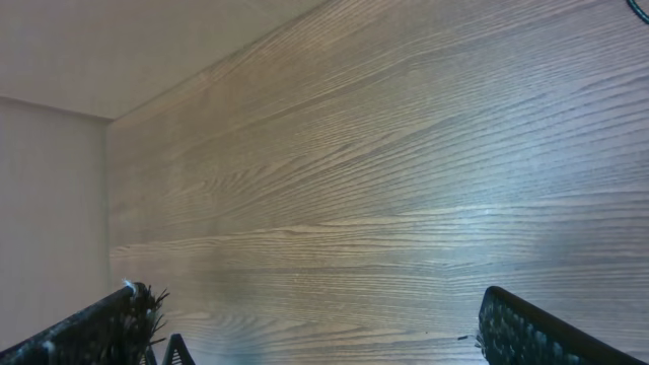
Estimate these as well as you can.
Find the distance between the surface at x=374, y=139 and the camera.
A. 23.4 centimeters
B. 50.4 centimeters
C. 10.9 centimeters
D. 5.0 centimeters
B
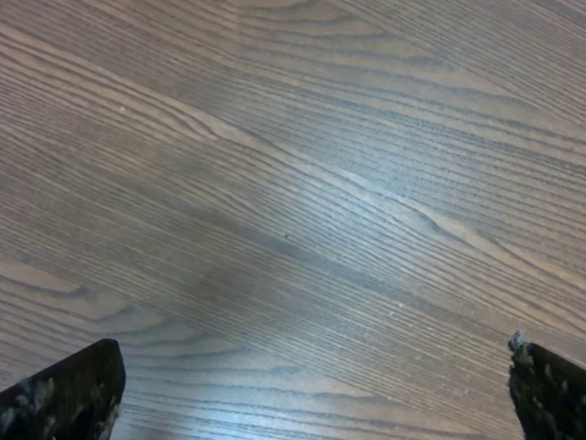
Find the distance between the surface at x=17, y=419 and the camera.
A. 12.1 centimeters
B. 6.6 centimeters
B
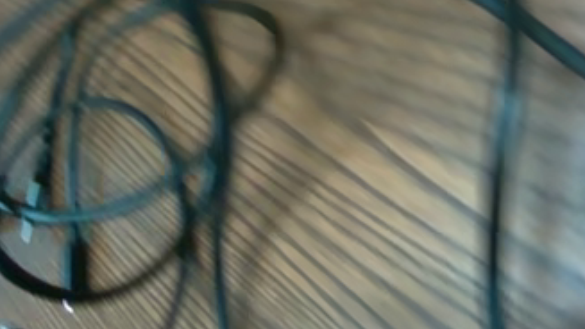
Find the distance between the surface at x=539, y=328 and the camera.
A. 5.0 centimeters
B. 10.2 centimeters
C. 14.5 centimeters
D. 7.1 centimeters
C
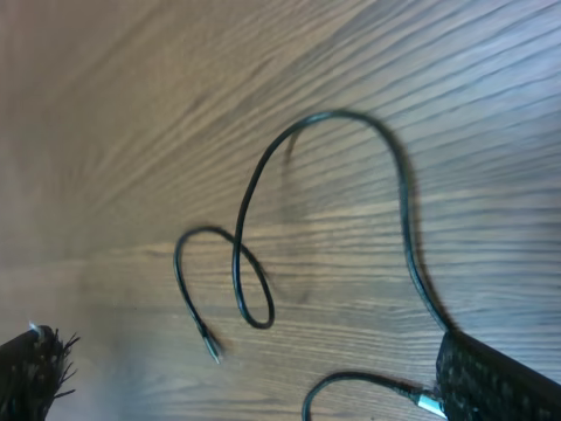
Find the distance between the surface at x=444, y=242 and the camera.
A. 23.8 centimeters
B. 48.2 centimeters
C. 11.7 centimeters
A
